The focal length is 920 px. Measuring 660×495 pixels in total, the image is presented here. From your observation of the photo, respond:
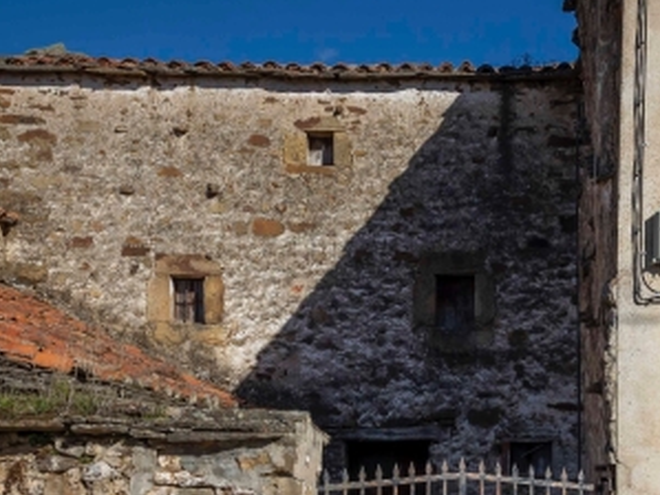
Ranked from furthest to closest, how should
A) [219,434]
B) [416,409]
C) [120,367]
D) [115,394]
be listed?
1. [416,409]
2. [120,367]
3. [115,394]
4. [219,434]

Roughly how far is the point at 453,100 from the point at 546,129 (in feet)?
3.86

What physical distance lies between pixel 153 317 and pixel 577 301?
5.04 m

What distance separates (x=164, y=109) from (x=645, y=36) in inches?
254

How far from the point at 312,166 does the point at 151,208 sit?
6.55ft

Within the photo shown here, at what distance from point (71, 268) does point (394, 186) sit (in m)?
4.00

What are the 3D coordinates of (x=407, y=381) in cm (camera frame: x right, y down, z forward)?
(93, 158, 1087)

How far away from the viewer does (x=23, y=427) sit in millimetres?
5998

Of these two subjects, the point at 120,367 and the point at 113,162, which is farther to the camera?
the point at 113,162

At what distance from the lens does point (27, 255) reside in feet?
37.9

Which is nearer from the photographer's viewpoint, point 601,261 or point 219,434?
point 219,434

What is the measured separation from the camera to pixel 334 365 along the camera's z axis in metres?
11.0

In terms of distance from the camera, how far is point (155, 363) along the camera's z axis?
10432 millimetres

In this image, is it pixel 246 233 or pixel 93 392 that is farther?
pixel 246 233

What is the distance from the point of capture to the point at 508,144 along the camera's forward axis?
36.2 ft

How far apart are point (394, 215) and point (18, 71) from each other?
4810 mm

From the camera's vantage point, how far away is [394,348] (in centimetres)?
1095

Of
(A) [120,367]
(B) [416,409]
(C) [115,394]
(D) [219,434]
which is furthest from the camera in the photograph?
(B) [416,409]

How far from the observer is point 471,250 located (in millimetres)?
10989

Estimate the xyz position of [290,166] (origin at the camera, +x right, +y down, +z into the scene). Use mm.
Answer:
(-454, -967, 11302)

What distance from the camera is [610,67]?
7.11 m

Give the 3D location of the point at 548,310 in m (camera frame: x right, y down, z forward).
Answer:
(2.62, 0.75, 10.82)

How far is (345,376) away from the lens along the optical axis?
1095 centimetres
